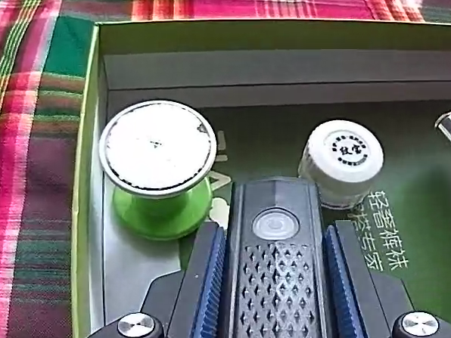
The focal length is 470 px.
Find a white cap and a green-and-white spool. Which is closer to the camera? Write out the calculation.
White cap: at (341, 159), depth: about 15.5 cm
Green-and-white spool: at (157, 149), depth: about 13.0 cm
Depths: 13.0 < 15.5
Answer: green-and-white spool
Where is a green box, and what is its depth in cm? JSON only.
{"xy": [265, 81], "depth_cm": 19.2}
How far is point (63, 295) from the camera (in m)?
0.13
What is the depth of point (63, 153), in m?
0.16
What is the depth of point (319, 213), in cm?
12.3
